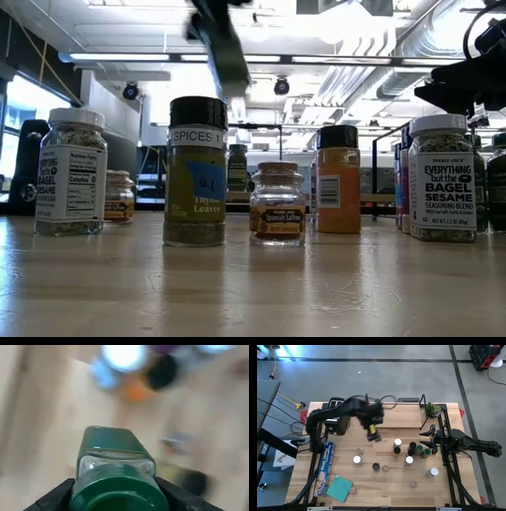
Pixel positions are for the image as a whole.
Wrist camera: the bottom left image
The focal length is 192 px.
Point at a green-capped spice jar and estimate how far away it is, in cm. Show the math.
Pixel: (117, 495)
Endpoints: (72, 491), (162, 491)
Size in pixels = 162 - 72 = 90 px
Physical size ≈ 3.6 cm
Depth = focal length * physical size / size in pixels = 192 * 3.6 / 90 = 7.7 cm
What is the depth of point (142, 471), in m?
0.086
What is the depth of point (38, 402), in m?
0.318
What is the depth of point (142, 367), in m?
0.265
